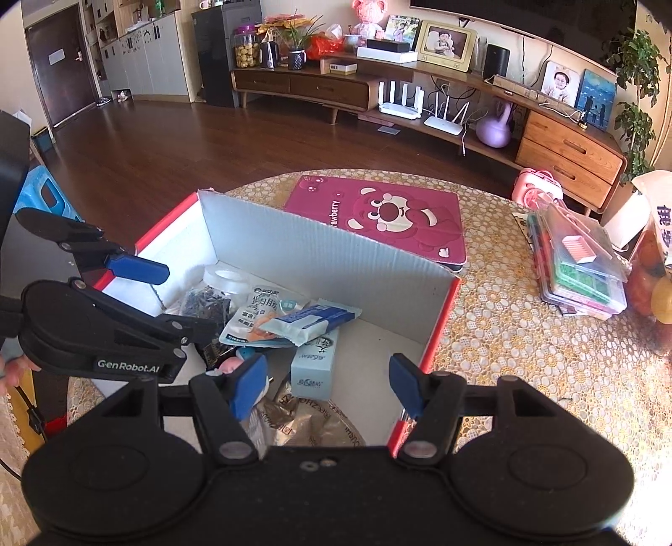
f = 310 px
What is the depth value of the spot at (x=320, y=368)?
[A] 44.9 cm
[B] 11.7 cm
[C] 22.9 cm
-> [C] 22.9 cm
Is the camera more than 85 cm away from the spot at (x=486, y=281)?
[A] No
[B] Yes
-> [A] No
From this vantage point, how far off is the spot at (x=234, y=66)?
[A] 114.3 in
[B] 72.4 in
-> [B] 72.4 in
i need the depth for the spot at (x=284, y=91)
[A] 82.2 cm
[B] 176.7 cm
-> [B] 176.7 cm
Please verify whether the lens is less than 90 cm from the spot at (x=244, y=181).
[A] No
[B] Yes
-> [A] No
